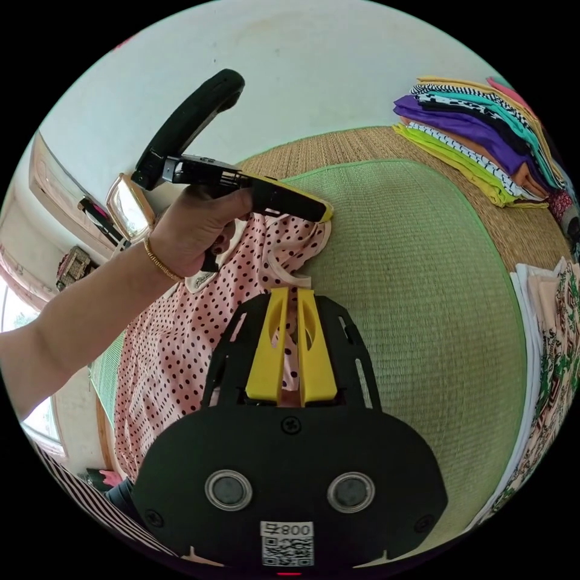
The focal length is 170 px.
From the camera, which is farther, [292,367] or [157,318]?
[157,318]

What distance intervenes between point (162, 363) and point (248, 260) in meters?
0.226

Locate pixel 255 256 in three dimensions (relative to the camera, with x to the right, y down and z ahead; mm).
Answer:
(-58, -61, 264)

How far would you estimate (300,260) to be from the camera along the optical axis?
0.701 ft

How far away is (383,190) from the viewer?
9.08 inches

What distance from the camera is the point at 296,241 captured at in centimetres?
22.6

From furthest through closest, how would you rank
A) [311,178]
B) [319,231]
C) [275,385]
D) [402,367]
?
1. [311,178]
2. [319,231]
3. [402,367]
4. [275,385]

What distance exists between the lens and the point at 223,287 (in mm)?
266

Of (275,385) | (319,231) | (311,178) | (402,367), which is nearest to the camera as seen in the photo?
(275,385)

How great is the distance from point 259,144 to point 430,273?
0.676 m

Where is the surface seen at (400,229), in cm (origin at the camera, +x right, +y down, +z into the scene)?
(14.8, -8.7, 19.3)

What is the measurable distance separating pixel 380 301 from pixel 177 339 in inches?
11.71

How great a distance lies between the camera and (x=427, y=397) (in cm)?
11.2

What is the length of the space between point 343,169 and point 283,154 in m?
0.256

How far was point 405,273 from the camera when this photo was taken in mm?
169

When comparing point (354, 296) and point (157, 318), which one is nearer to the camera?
point (354, 296)

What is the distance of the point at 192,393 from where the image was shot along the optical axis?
0.199 m

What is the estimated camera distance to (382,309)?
0.165m

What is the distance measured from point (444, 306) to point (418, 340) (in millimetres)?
50

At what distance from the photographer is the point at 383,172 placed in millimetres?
250

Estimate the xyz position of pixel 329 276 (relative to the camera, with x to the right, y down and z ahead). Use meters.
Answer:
(0.046, -0.022, 0.203)

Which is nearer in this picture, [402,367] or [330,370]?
[330,370]

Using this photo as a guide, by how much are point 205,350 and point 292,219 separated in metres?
0.239
